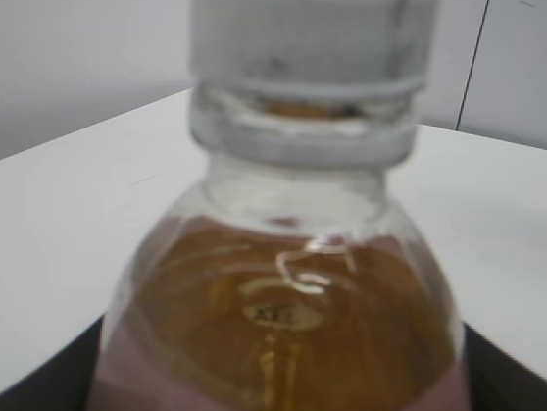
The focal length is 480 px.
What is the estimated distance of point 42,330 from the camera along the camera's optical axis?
0.783 ft

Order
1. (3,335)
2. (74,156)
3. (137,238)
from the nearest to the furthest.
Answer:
(3,335) < (137,238) < (74,156)

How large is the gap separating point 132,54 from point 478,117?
0.423m

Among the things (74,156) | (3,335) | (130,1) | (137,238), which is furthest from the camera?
(130,1)

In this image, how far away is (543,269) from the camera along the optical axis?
32.0 centimetres

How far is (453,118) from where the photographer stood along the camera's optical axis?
0.558 metres

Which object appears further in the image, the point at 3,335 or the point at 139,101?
the point at 139,101

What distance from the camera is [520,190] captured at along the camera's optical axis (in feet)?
1.380

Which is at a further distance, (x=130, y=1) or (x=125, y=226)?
(x=130, y=1)

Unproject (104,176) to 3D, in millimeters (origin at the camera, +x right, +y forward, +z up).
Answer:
(-139, 395, 24)

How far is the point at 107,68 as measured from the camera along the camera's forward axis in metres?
0.581

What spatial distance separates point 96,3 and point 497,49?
1.451 feet

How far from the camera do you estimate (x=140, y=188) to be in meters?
0.383

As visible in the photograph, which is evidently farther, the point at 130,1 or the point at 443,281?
the point at 130,1

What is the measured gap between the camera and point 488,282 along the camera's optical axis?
0.303 meters

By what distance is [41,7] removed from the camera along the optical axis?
0.492 meters

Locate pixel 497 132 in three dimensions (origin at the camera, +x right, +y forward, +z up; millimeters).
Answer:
(250, 544, 81)

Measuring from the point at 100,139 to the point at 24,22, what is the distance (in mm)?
151

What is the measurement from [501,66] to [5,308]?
1.646 ft

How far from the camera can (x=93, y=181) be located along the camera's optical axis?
38.4 cm

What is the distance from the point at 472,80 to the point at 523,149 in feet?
0.303

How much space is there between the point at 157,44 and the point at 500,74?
41.4cm

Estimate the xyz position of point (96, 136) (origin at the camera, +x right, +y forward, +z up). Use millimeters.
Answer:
(-173, 469, 67)
